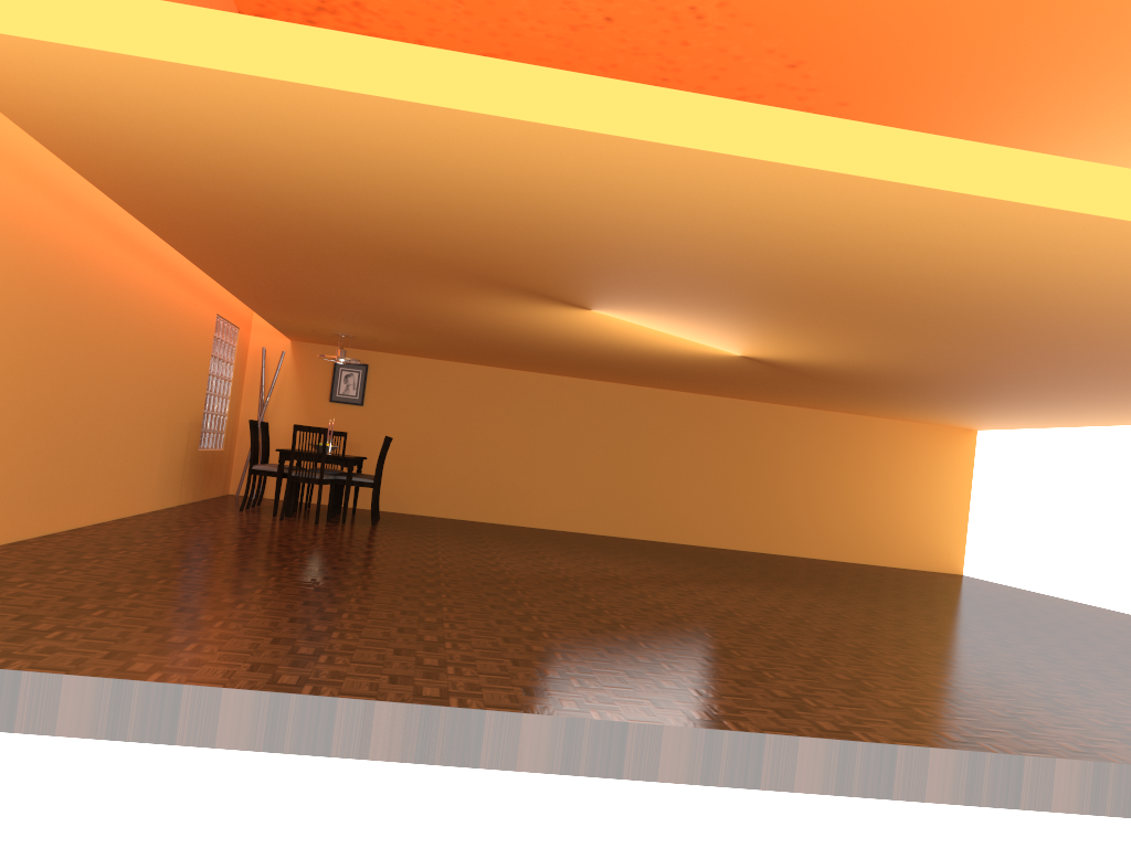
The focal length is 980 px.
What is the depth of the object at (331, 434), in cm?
872.2
